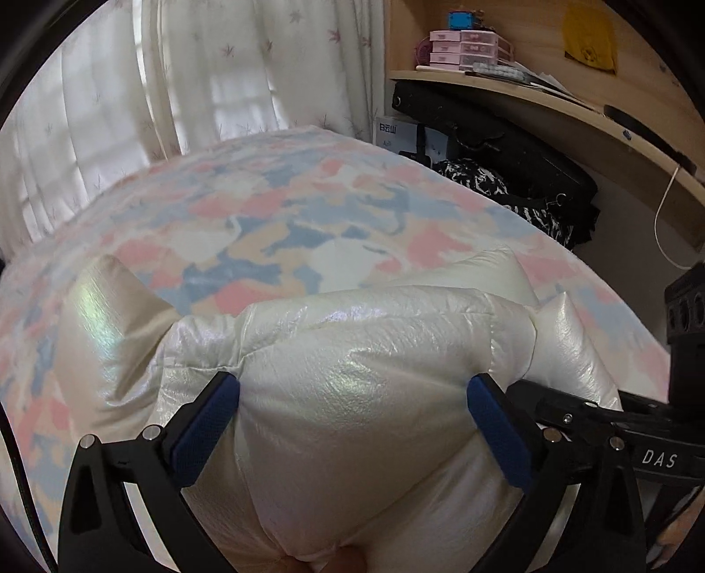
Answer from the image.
Along the camera's viewing axis, the spot at [371, 103] is 883 millimeters out.
The distance separating the spot at [371, 103] and the spot at [198, 223] is roughly 893 millimeters.
From the camera's viewpoint, the farther of the spot at [450, 362] and the spot at [213, 283] is the spot at [213, 283].
From the camera's viewpoint, the closer of the spot at [242, 150] and the spot at [184, 199] is the spot at [184, 199].
The camera sees the spot at [533, 158] at a depth of 523 millimeters.
The depth of the spot at [198, 223] is 374 millimeters.
As the crow flies, the spot at [184, 199] to the spot at [533, 158] is 830 millimeters.
